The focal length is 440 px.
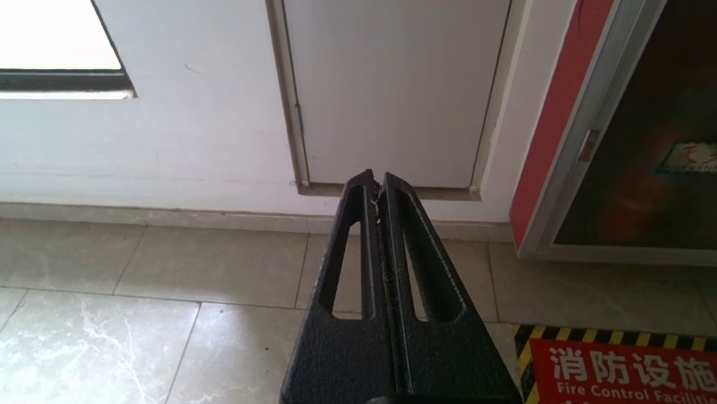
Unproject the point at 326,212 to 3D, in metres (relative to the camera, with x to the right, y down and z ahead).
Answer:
(-0.109, 0.031, 1.471)

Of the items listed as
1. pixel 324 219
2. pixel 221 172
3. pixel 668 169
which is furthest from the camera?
pixel 324 219

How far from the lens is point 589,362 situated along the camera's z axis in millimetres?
1213

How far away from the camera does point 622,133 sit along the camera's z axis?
943 millimetres

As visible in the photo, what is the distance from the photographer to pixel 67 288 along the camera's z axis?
140.3 centimetres

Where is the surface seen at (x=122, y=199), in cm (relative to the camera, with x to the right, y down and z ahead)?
(-82.1, -0.8, 149.8)

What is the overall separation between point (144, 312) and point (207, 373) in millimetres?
307

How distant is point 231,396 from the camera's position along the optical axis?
3.833ft

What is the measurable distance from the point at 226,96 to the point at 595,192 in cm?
94.6

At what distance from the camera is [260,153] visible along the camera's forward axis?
1.293m

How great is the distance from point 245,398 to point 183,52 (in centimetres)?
90.5

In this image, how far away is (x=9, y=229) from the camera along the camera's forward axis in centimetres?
156.9

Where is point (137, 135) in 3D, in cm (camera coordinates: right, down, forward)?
(-65.2, -19.5, 127.4)

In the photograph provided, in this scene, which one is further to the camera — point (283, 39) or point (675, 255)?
point (675, 255)

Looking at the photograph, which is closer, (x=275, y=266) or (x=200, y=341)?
(x=200, y=341)

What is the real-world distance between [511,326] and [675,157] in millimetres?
597

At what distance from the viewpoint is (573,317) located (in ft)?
4.262

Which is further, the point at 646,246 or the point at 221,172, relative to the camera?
the point at 221,172

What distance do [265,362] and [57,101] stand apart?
93.9cm

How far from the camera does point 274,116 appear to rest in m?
1.194

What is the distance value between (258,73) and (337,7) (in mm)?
254

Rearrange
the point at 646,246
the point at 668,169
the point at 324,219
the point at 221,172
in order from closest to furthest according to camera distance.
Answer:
1. the point at 668,169
2. the point at 646,246
3. the point at 221,172
4. the point at 324,219

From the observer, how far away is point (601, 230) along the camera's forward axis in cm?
116.6
